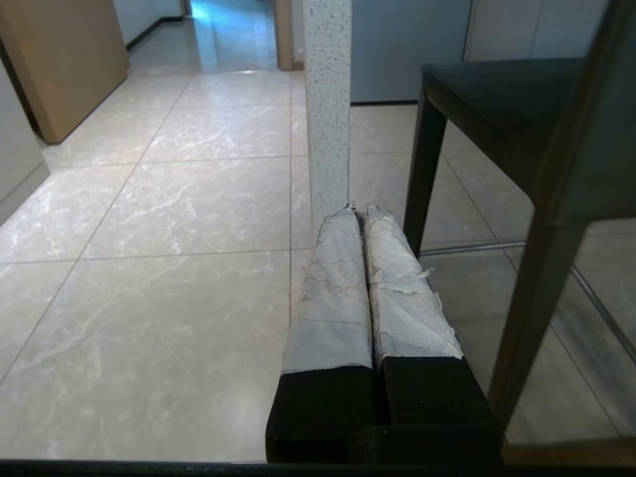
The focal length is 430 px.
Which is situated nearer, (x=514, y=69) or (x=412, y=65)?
(x=514, y=69)

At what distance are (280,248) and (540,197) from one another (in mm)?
881

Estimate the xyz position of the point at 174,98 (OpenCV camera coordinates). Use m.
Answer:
(-0.749, -0.731, 2.265)

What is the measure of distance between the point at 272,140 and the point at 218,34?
6.854 ft

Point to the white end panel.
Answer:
(328, 99)

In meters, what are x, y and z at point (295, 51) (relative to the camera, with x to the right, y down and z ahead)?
(-0.136, -1.115, 2.587)

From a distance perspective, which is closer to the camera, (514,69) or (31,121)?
(514,69)

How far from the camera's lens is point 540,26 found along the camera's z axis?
199.7 cm

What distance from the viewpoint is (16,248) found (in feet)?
4.085

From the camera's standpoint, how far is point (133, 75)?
262.2 centimetres

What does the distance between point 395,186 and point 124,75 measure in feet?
6.315

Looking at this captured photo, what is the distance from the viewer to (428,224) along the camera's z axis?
4.302ft

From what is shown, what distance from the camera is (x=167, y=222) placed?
134.5 cm

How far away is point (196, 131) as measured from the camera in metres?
1.923

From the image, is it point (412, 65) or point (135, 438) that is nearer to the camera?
point (135, 438)

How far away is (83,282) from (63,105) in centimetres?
113.5

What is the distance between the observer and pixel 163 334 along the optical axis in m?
0.980

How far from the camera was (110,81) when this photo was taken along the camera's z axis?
238.4 cm
